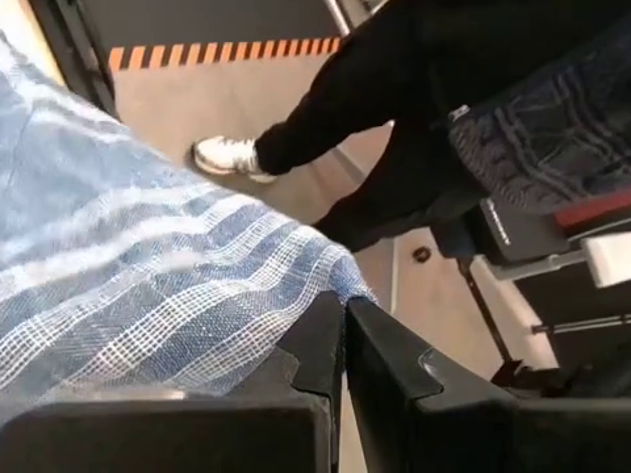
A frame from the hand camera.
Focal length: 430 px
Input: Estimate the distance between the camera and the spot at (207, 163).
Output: About 127 centimeters.
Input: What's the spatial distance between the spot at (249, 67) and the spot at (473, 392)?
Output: Best guess: 159 centimeters.
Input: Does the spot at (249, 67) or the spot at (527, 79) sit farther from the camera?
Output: That's the spot at (249, 67).
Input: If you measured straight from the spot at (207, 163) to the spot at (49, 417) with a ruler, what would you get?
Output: Just about 129 centimeters.
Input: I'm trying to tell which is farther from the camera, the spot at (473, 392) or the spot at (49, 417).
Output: That's the spot at (473, 392).
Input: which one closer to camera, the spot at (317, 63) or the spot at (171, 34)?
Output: The spot at (171, 34).
